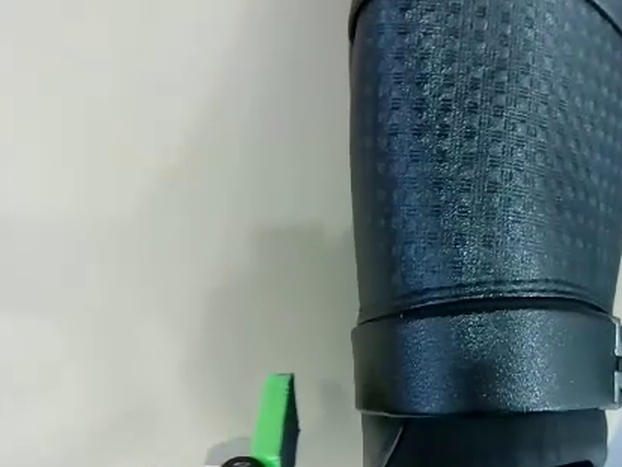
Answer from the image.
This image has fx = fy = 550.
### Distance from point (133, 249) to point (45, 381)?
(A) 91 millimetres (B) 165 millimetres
(A)

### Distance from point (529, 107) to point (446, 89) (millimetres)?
20 millimetres.

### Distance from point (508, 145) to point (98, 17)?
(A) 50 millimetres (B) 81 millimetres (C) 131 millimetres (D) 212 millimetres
(C)

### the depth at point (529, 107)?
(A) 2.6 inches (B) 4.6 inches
(B)

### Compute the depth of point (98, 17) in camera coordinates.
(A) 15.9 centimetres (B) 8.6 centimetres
(A)

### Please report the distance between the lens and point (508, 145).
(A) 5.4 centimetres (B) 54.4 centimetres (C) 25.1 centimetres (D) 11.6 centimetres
(D)

